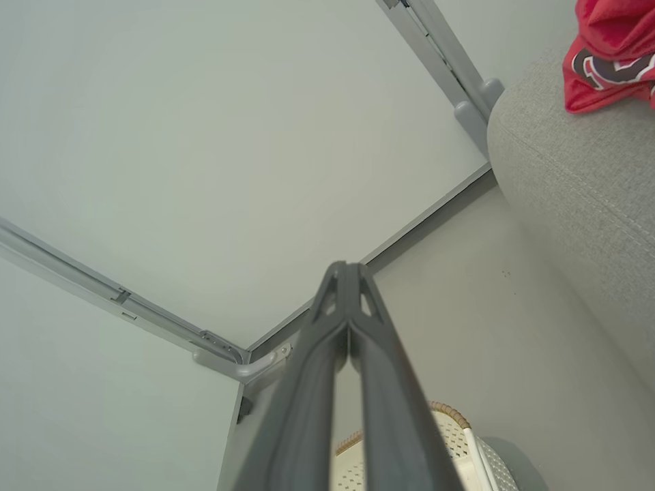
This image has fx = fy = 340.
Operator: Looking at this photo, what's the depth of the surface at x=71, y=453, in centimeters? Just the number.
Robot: 62.9
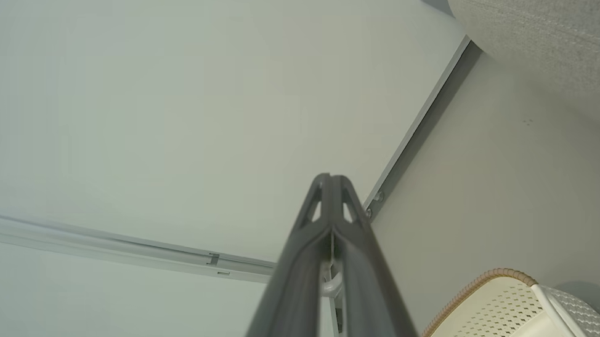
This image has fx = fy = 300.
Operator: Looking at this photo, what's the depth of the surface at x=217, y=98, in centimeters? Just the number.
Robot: 75.1
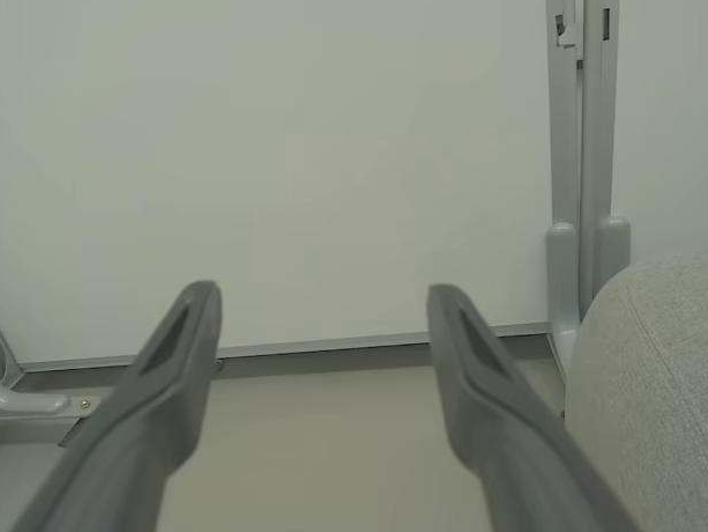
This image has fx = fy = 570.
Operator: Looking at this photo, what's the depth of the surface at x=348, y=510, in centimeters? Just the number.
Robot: 71.0
